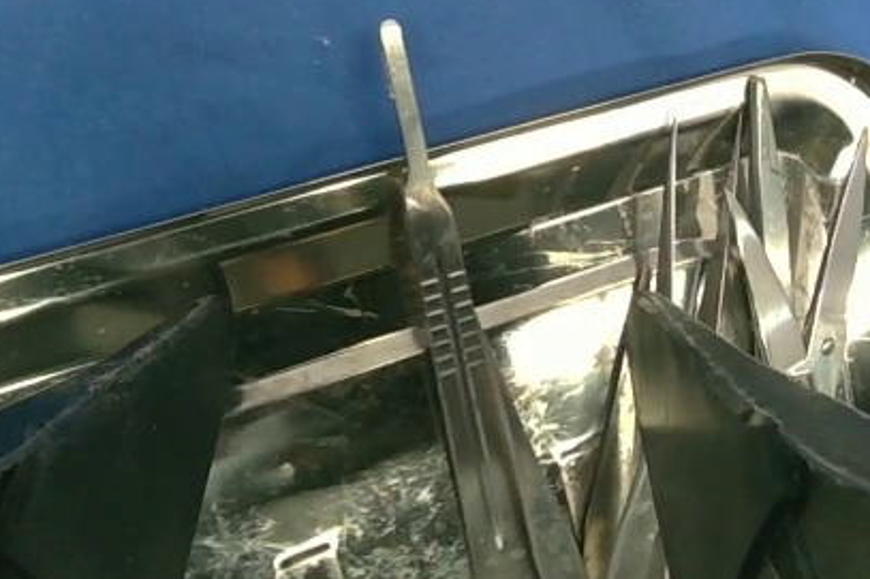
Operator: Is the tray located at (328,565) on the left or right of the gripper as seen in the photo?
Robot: Easy: left.
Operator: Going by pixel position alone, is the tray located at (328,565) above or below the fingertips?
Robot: In the camera image, the tray located at (328,565) is below the fingertips.
